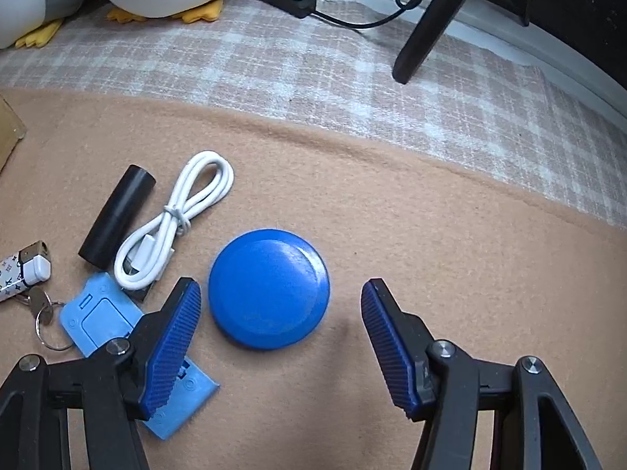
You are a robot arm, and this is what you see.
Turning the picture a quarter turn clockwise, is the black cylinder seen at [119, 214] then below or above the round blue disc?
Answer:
Above
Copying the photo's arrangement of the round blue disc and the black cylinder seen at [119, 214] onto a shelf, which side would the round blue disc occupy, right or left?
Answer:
Right
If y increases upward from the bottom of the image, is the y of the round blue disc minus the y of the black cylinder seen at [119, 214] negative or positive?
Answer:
Negative
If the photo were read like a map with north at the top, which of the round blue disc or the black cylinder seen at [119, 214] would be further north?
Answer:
The black cylinder
